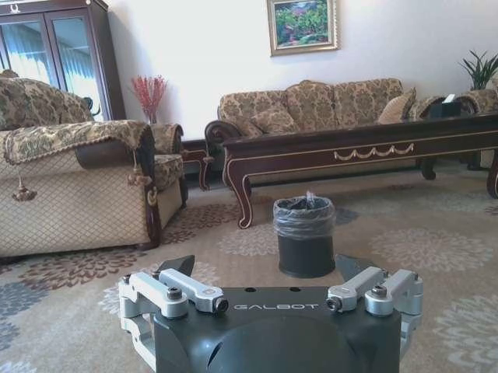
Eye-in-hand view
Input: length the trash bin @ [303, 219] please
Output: 0.34 meters or so.
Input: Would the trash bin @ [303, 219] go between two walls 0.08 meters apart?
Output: no
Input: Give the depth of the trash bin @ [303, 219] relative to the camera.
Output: Roughly 1.10 meters from the viewpoint.
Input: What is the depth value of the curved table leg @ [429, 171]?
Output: 2.45 meters, roughly.
